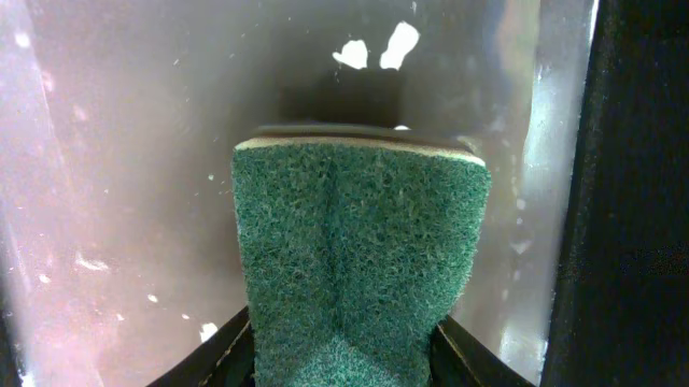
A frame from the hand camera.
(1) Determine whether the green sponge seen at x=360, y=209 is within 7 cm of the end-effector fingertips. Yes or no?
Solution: yes
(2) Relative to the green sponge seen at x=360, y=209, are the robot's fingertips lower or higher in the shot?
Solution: lower
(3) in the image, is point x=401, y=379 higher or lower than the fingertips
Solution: lower
